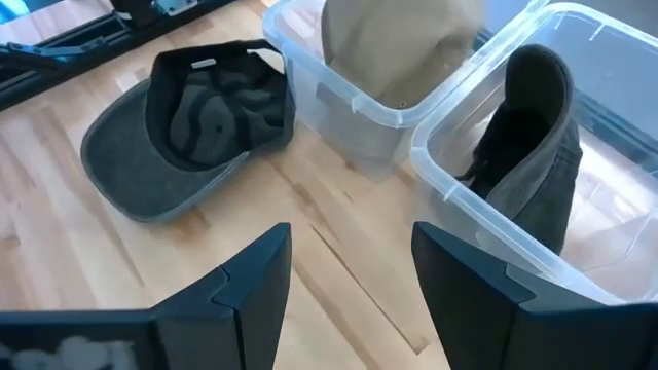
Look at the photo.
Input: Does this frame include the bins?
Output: yes
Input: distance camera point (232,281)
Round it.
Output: Somewhere near 0.07 metres.
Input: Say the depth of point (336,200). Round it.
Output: 0.39 metres from the camera.
